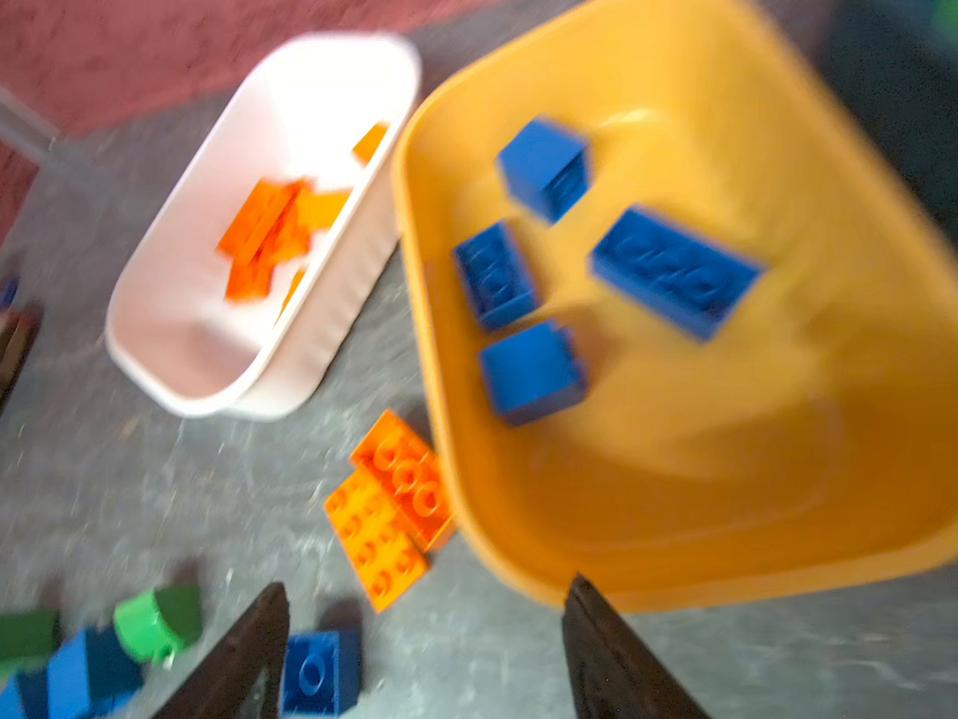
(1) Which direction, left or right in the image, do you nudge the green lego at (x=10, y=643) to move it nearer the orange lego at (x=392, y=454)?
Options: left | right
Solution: right
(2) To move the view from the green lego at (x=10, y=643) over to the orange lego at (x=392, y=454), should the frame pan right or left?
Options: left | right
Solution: right
